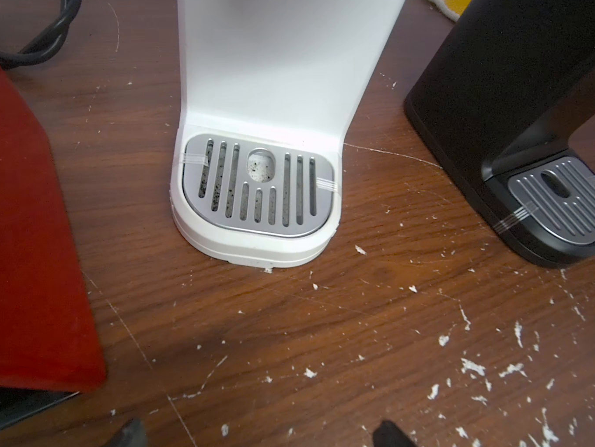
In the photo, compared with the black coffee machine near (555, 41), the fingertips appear lower.
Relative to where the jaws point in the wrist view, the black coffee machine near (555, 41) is 11.4 centimeters up.
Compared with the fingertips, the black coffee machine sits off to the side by 19.6 centimeters to the right.
